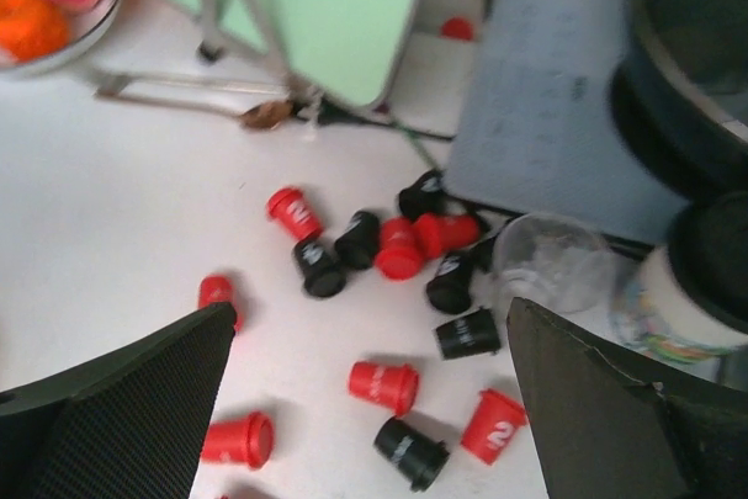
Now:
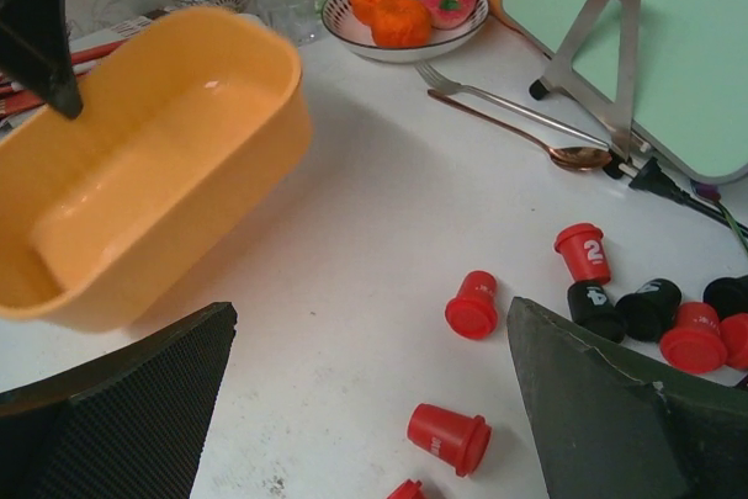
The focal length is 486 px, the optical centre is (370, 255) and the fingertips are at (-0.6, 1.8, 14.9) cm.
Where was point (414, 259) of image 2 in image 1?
[149, 288]
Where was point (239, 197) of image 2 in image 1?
out of view
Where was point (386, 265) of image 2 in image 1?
[124, 308]
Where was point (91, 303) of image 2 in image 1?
out of view
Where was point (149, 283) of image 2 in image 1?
out of view
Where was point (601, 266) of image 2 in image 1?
[310, 222]
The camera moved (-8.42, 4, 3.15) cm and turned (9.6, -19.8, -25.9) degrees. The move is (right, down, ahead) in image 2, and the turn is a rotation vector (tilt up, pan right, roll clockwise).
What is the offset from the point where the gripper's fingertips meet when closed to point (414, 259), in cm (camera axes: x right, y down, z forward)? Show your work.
Same point in image 1: (149, 288)
Lens distortion: small
With the camera's turn undone = (149, 288) rotated by (-9.6, 19.8, 25.9) degrees = (314, 306)
Disparity in x = 314 - 414 = -100 px
Pixels from centre = 314 - 370 = -56 px
Depth = (focal length * move right - pixels from centre * move ahead) / disparity = (486 * (-8.42) - (-56) * 3.15) / (-100) = (-4092.12 - (-176.4)) / (-100) = -3915.72 / (-100) = 39.2 cm
Right of the camera = (x - centre x) * depth / focal length = (414 - 370) * 39.2 / 486 = 3.5 cm
Down from the camera = (y - centre y) * depth / focal length = (259 - 255) * 39.2 / 486 = 0.3 cm
From the fingertips = (right, down, depth) - fingertips = (3.5, 0.3, 39.2) - (-0.6, 1.8, 14.9) = (4.1, -1.5, 24.3) cm
Between the fingers? no
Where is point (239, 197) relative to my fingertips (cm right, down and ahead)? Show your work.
Same point in image 1: out of view, so can't triangulate
Depth ≈ 32.3 cm
Right of the camera = (x - centre x) * depth / focal length = (239 - 370) * 32.3 / 486 = -8.7 cm
Down from the camera = (y - centre y) * depth / focal length = (197 - 255) * 32.3 / 486 = -3.9 cm
From the fingertips = (right, down, depth) - fingertips = (-8.7, -3.9, 32.3) - (-0.6, 1.8, 14.9) = (-8.1, -5.7, 17.4) cm
Between the fingers? no
